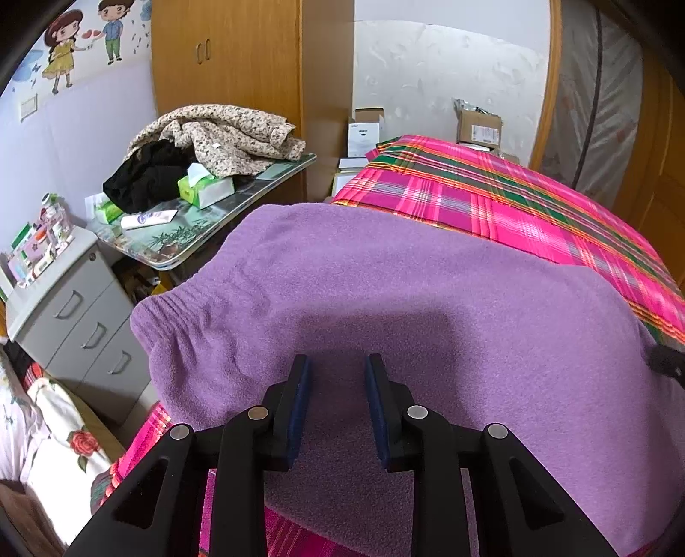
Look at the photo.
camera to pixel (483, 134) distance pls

Approximately 88cm

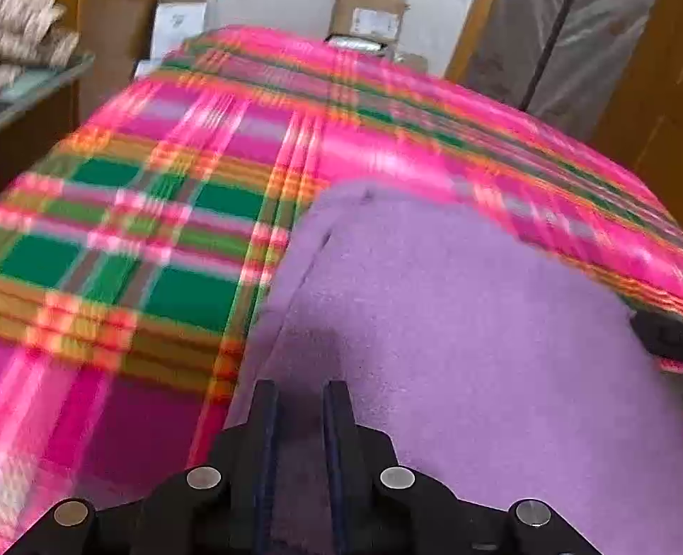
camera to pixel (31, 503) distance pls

Approximately 10cm

